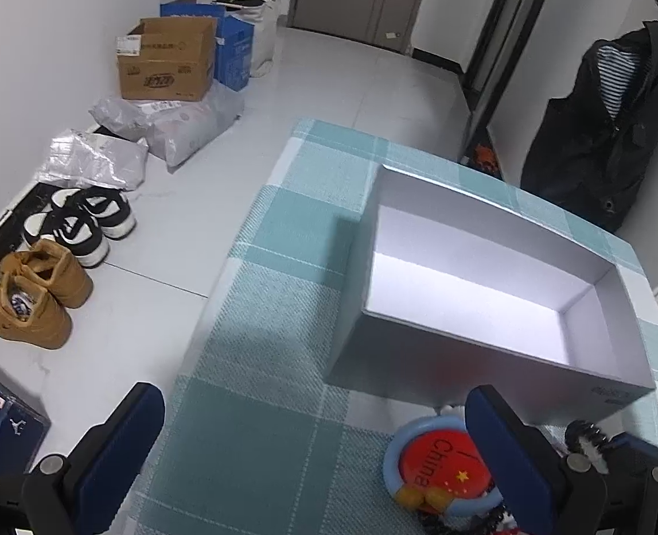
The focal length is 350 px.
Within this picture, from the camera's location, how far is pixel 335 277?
0.680 ft

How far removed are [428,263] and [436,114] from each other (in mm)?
1513

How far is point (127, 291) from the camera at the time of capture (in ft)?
2.076

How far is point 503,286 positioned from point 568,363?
0.076 meters

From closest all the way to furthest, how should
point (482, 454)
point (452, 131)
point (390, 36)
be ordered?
1. point (482, 454)
2. point (452, 131)
3. point (390, 36)

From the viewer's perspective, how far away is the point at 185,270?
0.696 metres

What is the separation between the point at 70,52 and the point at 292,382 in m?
0.998

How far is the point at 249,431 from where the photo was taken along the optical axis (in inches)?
5.54

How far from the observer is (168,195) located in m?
0.819

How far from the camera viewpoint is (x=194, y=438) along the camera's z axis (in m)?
0.132

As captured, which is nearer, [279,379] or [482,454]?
[482,454]

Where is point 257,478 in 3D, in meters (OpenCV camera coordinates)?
(-0.029, 0.089, 0.128)

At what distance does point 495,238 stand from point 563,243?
49 mm

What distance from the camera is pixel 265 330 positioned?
0.175m

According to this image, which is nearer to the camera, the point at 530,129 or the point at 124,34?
the point at 124,34

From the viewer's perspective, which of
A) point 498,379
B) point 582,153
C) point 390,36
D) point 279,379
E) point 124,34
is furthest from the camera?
point 390,36

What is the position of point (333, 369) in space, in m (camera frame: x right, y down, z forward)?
(0.002, 0.045, 0.151)

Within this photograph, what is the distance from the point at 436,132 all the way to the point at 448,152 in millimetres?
150

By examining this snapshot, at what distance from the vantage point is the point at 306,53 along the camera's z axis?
1.705 metres

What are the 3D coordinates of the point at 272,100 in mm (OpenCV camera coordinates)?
(-208, -646, 1244)

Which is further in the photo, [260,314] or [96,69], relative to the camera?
[96,69]

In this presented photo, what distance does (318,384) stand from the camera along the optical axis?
0.163 meters

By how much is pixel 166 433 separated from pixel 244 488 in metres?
0.041
